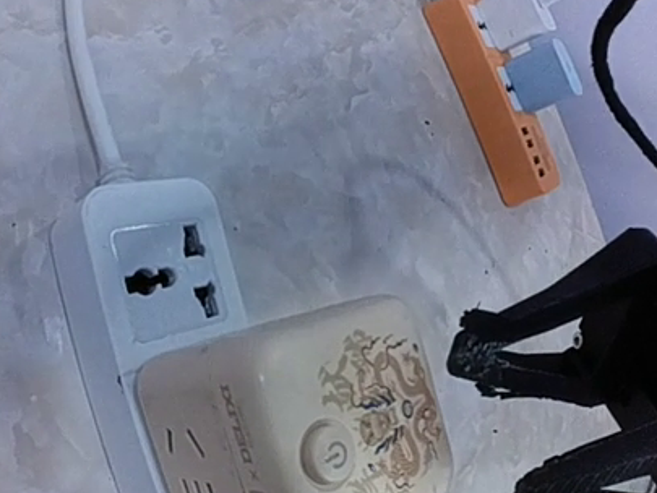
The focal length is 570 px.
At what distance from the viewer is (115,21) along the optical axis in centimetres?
21.1

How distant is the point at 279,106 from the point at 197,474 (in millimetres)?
181

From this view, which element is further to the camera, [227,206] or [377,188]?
[377,188]

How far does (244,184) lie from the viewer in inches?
9.33

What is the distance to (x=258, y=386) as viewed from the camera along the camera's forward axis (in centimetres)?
11.0

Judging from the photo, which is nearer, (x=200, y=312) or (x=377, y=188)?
(x=200, y=312)

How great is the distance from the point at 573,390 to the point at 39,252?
18.5cm

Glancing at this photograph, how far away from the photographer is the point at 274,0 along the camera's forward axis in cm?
28.1

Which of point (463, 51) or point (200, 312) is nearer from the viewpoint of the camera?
point (200, 312)

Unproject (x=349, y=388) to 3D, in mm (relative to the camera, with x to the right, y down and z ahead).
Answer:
(5, 31, 123)

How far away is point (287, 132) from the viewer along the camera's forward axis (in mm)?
262

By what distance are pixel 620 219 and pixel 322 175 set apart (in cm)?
45.3

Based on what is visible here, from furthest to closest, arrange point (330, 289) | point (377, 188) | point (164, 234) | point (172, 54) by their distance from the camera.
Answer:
1. point (377, 188)
2. point (330, 289)
3. point (172, 54)
4. point (164, 234)

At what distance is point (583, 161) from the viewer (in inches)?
23.28

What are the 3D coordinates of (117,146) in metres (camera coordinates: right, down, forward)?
(-0.074, -0.036, 0.191)

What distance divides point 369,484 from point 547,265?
34.6 centimetres

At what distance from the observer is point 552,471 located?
0.391 feet

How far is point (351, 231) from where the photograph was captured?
0.905 ft

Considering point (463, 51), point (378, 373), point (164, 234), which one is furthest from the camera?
point (463, 51)

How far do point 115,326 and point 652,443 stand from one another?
142mm

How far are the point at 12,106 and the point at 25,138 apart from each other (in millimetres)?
13

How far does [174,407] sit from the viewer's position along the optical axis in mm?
131

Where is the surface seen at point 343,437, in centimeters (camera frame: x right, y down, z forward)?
(0.3, 4.0, 11.6)
